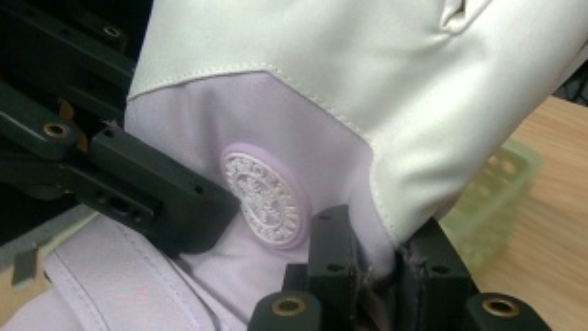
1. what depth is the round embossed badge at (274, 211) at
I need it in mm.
Approximately 100 mm
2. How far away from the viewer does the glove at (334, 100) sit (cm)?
Approximately 8.8 cm
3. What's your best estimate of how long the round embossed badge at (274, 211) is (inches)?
Approximately 1.1 in
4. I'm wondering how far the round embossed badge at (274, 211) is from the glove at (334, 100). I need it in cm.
Approximately 3.0 cm
